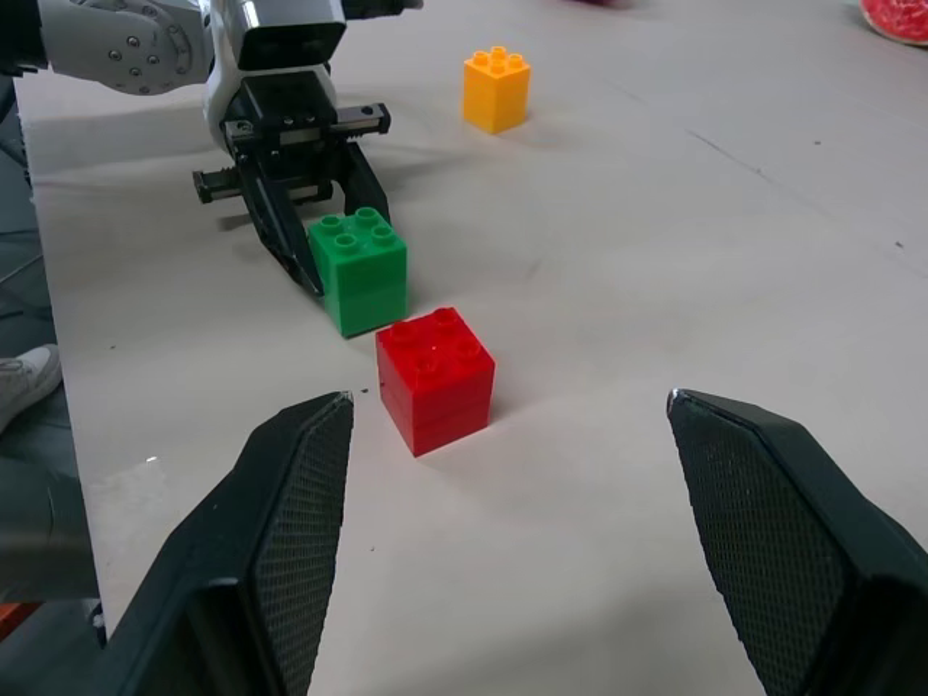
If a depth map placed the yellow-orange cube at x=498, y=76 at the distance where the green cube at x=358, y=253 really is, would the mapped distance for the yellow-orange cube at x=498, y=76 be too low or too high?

too low

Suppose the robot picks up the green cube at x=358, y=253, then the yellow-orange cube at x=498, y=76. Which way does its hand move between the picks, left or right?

right

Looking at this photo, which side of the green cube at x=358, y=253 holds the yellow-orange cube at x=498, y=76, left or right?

right

